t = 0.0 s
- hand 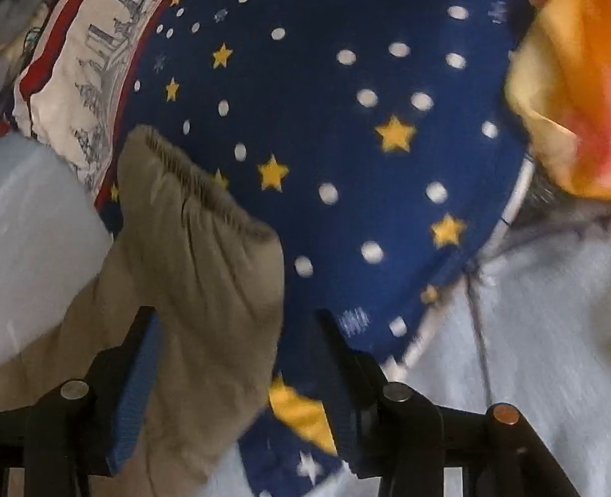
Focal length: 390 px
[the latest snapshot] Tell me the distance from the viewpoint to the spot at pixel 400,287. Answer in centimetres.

15.4 cm

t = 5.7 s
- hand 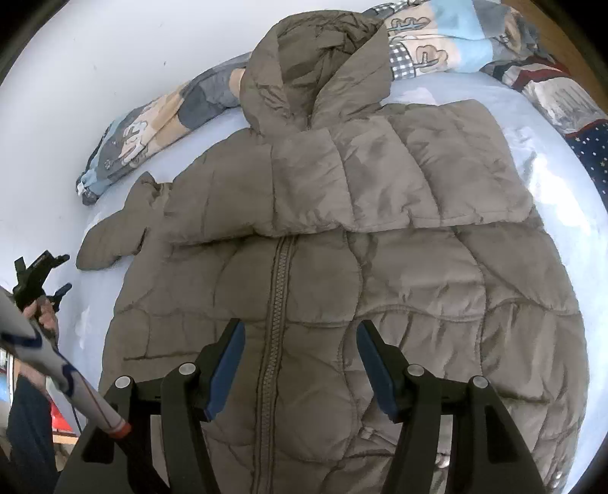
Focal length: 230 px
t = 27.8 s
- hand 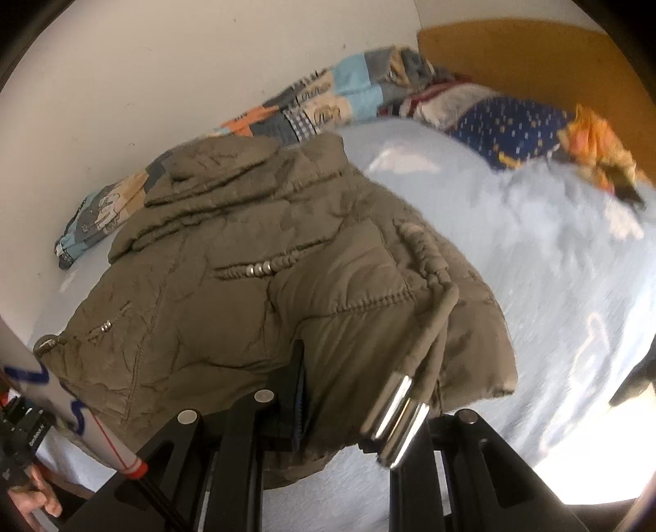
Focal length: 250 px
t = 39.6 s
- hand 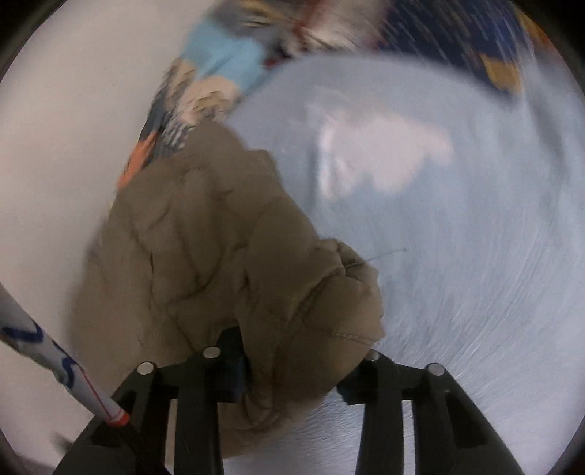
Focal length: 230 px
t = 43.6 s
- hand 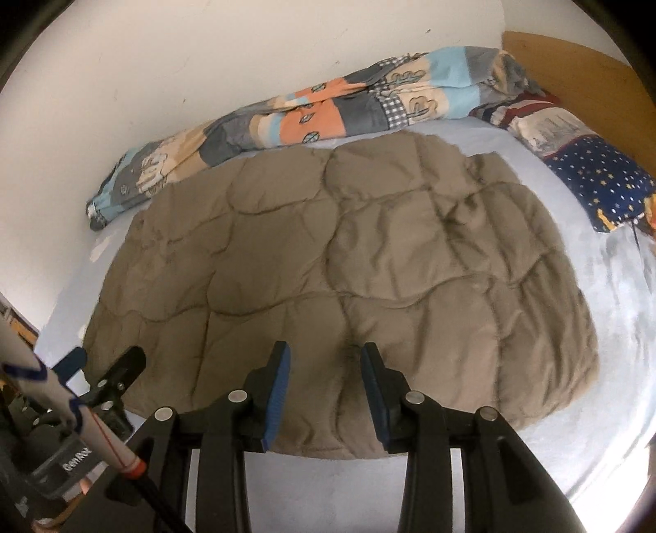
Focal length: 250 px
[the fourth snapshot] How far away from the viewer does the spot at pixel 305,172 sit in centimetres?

22.0 cm

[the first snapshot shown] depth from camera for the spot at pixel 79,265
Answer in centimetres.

25.9 cm

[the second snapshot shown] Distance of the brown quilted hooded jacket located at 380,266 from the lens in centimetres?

17.4 cm

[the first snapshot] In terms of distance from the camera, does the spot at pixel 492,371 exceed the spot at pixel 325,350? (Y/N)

Y

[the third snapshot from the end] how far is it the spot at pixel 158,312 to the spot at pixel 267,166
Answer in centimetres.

26.2 cm

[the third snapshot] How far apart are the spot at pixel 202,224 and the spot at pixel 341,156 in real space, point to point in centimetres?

24.3 cm

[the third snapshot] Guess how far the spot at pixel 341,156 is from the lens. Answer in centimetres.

37.4 cm

